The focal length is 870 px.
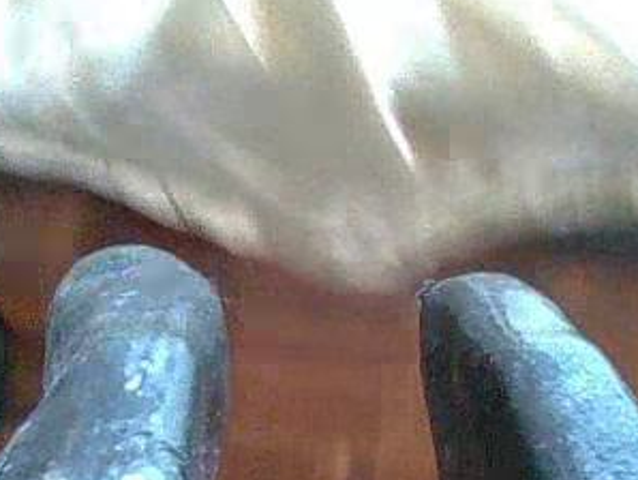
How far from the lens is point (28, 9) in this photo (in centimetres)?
25.5

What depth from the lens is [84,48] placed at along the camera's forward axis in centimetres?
26.8

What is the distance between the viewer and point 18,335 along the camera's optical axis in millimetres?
642

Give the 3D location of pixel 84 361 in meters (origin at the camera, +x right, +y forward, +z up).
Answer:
(-0.019, 0.066, -0.010)

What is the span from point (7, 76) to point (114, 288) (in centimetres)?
22.7

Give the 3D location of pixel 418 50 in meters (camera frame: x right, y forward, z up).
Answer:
(0.031, 0.276, 0.061)

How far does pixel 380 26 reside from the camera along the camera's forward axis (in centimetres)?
26.7

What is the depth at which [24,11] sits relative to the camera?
0.26 m

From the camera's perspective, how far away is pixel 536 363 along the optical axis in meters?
0.07

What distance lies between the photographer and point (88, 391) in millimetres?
63

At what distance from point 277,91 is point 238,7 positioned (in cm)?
3.9

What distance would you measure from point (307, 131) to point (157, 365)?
249mm

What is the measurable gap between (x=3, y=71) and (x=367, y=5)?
4.78 inches

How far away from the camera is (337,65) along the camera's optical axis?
278 millimetres

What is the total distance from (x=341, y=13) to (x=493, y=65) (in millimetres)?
57

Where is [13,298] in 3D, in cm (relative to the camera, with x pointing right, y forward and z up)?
(-23.5, 64.0, -4.5)

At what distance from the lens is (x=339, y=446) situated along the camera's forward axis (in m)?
0.71
